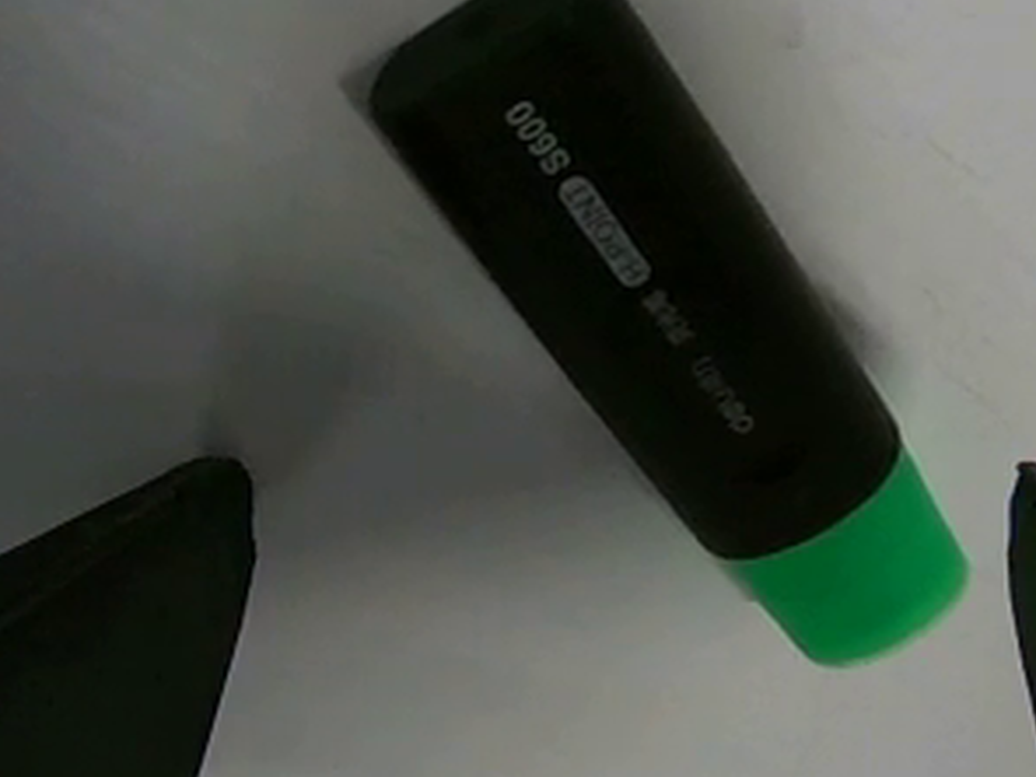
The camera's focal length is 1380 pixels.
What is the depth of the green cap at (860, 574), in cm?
17.2
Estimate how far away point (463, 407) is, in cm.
15.3
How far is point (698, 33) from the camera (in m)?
0.13
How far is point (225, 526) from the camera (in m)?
0.14
